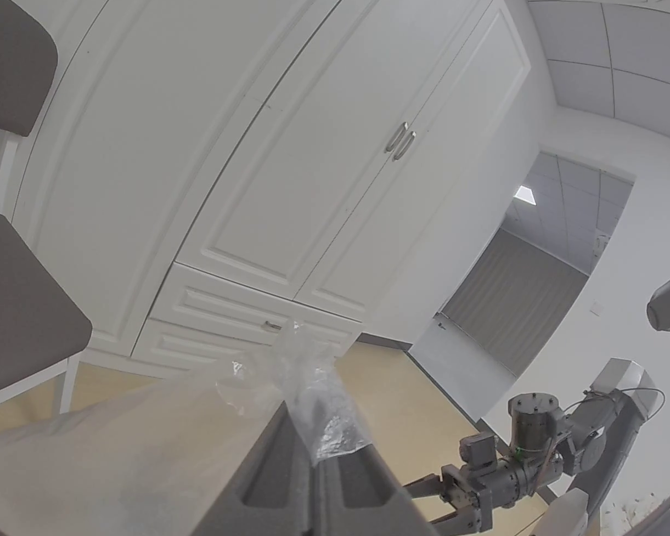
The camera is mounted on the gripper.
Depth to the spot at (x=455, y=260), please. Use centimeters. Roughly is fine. 244 cm.
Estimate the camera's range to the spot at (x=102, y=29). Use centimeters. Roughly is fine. 32 cm.
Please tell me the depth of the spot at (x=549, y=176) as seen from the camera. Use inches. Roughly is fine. 133 in.
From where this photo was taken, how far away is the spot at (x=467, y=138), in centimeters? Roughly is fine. 94 cm.
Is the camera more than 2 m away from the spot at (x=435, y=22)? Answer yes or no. No.
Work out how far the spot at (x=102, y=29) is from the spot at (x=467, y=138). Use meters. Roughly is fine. 1.12 m.
